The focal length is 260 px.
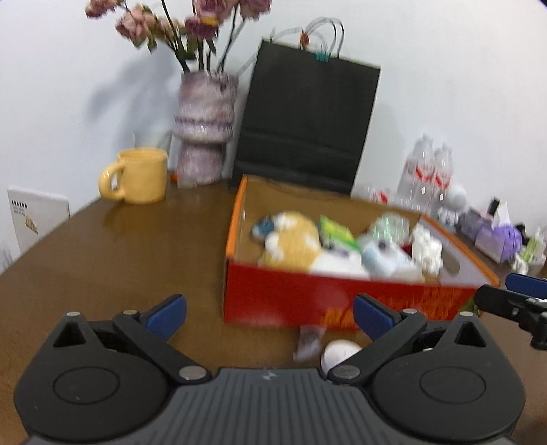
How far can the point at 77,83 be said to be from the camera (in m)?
0.537

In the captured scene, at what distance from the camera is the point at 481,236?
0.537 meters

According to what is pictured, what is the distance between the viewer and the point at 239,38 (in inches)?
20.29

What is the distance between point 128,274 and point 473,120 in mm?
893

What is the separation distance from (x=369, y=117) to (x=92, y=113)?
73.5 centimetres

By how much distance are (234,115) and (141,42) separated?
26.9 cm

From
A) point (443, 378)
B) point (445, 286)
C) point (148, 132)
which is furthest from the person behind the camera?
point (148, 132)

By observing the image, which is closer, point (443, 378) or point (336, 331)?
point (443, 378)

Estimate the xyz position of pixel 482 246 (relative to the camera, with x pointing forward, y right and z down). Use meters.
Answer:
(0.534, 0.560, 0.057)

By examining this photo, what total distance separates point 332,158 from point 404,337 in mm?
487

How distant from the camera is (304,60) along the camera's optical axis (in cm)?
45.6

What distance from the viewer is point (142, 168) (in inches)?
15.47

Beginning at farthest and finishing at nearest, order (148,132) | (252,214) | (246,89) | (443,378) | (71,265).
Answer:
(246,89) > (148,132) > (252,214) > (71,265) > (443,378)

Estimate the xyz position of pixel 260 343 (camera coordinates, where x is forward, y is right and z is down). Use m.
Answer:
(0.210, -0.012, 0.105)

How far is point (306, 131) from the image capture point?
0.505 metres

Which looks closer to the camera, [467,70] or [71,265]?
[71,265]

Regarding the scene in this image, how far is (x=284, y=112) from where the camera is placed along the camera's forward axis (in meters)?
0.490

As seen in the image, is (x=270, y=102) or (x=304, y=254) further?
(x=270, y=102)

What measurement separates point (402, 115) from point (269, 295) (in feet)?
2.009

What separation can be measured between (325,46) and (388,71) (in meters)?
0.171

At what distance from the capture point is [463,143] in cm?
59.8

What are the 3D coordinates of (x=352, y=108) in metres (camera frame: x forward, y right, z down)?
(0.480, 0.160, -0.233)

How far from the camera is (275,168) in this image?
1.742 feet
